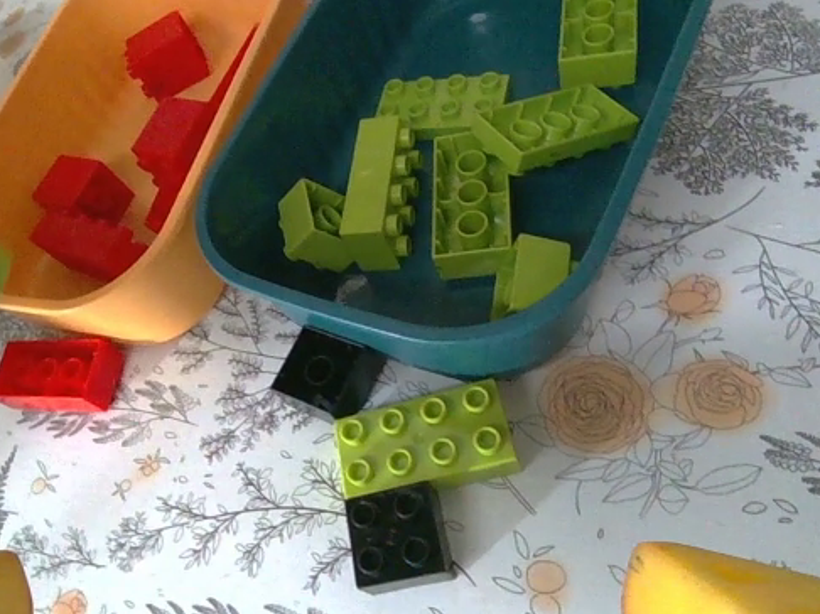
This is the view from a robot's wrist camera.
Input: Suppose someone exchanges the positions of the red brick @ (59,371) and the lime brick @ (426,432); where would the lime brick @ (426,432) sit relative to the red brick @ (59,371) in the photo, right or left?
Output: left
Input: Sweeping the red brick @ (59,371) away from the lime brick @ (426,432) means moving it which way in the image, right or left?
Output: left
